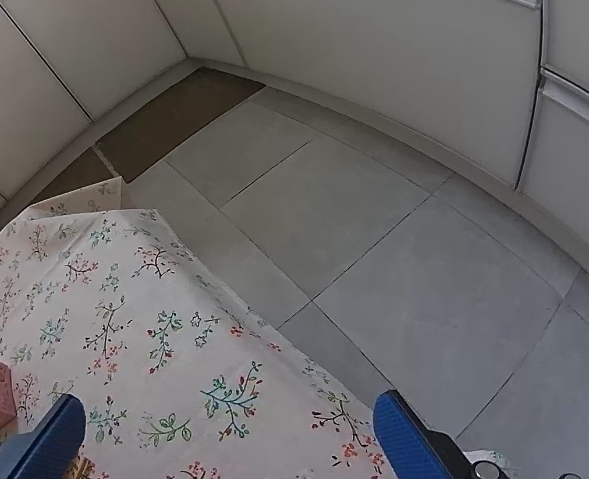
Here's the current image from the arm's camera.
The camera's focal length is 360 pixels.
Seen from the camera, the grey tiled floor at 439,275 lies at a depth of 531 mm.
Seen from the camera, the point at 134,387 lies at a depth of 244 mm.
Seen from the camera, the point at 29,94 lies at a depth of 837 mm.
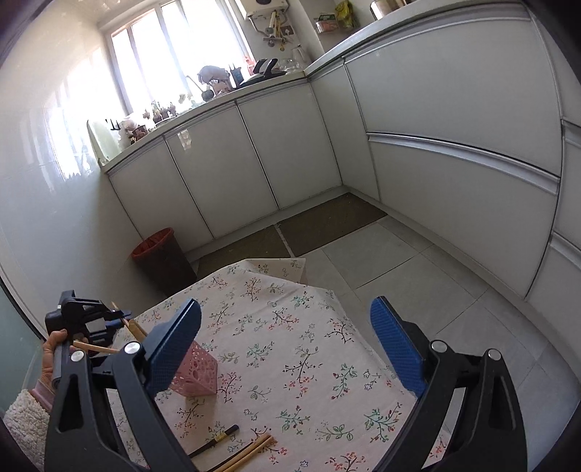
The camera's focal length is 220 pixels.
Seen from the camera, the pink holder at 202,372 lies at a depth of 280 mm.
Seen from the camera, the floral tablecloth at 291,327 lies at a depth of 359 mm.
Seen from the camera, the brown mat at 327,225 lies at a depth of 1115 mm.
